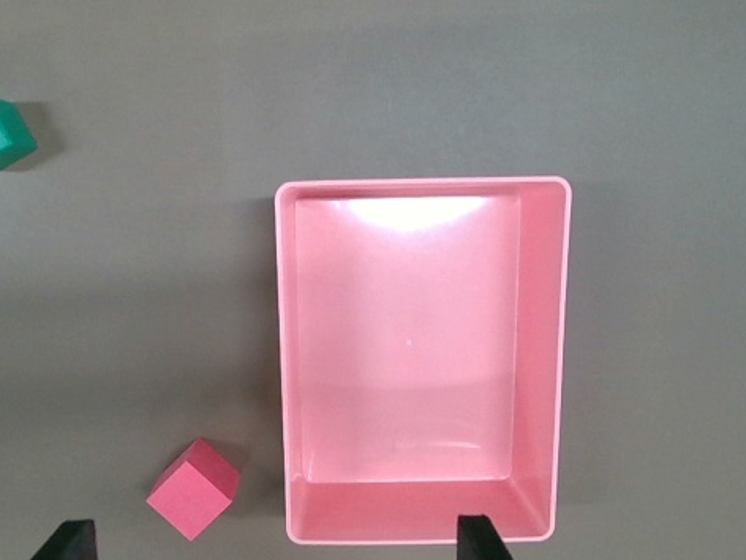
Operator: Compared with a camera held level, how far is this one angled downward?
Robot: 82 degrees
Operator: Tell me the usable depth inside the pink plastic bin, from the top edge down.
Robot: 9 centimetres
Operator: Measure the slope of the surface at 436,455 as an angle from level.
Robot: 0 degrees
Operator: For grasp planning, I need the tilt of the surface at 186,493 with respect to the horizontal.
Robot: 0 degrees
